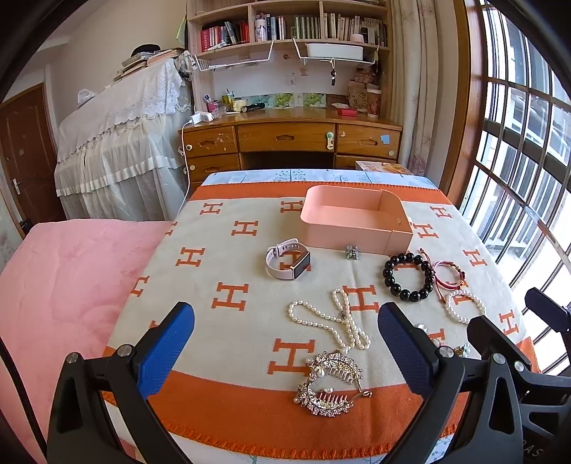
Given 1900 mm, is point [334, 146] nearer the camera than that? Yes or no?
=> yes
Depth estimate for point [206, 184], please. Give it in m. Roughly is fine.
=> Looking through the camera, point [206, 184] is about 0.56 m away.
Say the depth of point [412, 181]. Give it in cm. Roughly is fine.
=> Point [412, 181] is at a depth of 53 cm.
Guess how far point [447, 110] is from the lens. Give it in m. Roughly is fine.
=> The estimated depth of point [447, 110] from the camera is 0.64 m.
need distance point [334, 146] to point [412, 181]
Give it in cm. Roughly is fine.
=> The distance of point [334, 146] from point [412, 181] is about 57 cm.
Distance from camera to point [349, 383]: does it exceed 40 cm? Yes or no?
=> no
